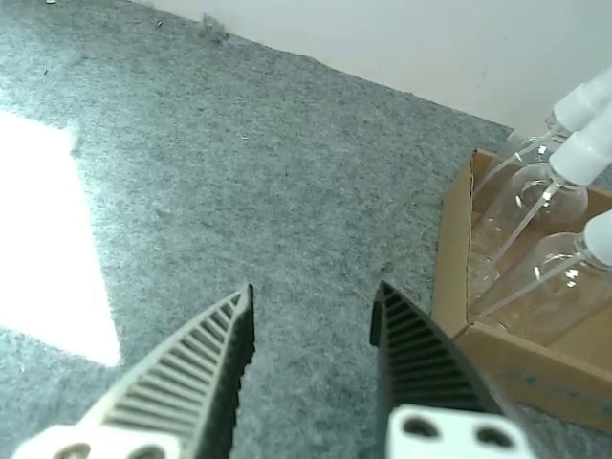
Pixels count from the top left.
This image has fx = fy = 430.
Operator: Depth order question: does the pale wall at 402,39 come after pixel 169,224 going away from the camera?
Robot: yes
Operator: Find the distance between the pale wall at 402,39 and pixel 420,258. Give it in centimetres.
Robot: Approximately 23.8 cm.
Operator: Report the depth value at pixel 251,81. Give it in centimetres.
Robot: 41.6 cm, roughly.
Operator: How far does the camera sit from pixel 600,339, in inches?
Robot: Its depth is about 11.5 in.
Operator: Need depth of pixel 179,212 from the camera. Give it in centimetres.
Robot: 29.5 cm from the camera.
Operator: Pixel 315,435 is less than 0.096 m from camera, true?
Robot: no
